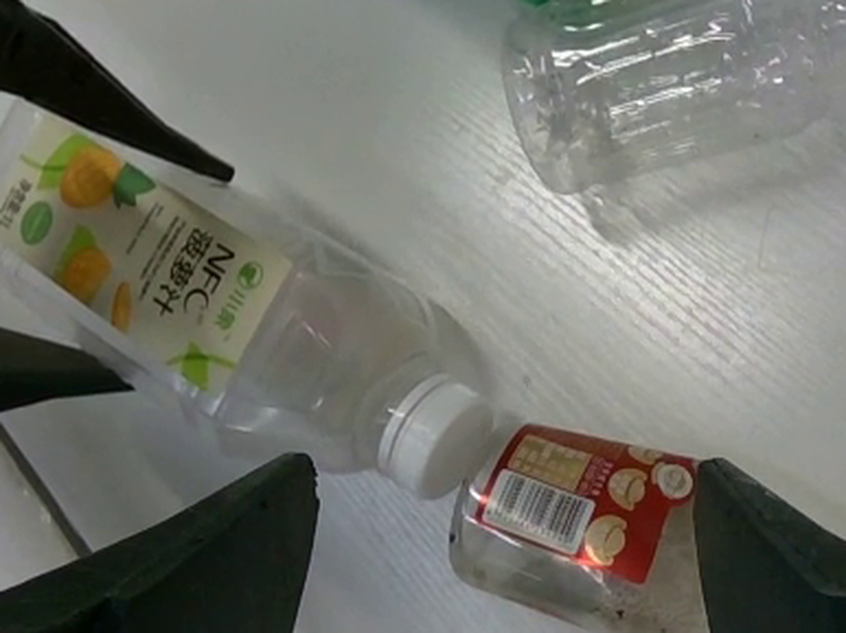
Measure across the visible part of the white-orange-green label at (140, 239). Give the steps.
Actual size ≈ 5.0 cm
Edges: (96, 312), (170, 191)
Size in the image = √((170 - 96)² + (312 - 191)²) = 142 px
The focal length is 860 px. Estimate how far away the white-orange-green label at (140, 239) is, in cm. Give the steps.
Distance = focal length · actual size / size in the image = 860 · 5.0 / 142 = 30.3 cm
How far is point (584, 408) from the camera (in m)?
0.312
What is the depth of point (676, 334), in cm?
30.3
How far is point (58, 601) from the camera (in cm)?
8.3
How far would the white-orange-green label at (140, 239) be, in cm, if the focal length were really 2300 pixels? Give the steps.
Distance = focal length · actual size / size in the image = 2300 · 5.0 / 142 = 81.0 cm
